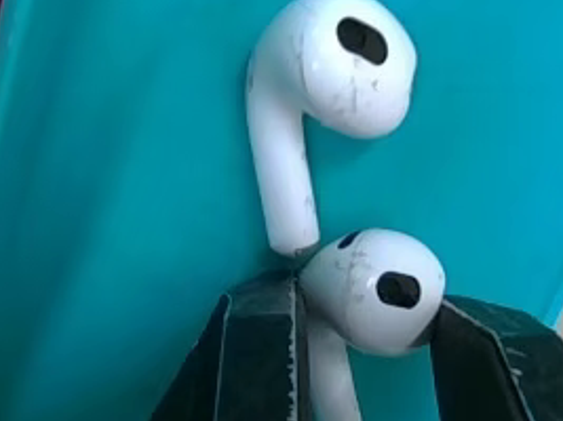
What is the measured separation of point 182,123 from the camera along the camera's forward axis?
0.098 meters

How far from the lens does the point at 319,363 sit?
0.329ft

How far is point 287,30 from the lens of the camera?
89mm

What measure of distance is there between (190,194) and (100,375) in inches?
1.03

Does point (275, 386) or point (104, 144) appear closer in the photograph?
point (275, 386)

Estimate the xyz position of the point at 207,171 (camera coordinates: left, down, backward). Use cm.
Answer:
(0.9, -0.5, -10.1)

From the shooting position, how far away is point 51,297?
0.100m

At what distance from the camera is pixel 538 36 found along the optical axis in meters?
0.103

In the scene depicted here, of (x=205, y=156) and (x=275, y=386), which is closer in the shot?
(x=275, y=386)

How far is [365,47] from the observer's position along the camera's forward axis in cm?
8.7

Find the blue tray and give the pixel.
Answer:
(133, 177)

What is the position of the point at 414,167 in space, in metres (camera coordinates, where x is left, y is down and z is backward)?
(-0.017, -0.005, -0.105)

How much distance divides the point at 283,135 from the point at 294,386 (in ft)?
0.111

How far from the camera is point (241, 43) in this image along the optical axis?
3.79 inches

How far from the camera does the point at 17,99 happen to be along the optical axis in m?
0.078

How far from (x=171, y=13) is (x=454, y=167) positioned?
0.040m
